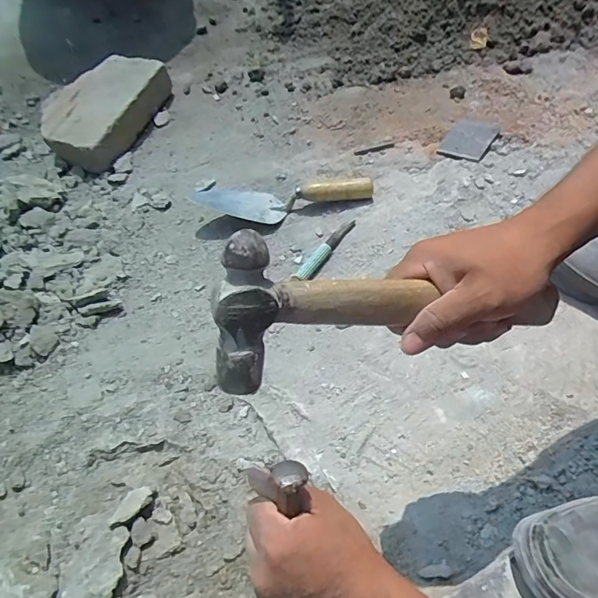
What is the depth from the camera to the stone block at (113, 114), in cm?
100.5
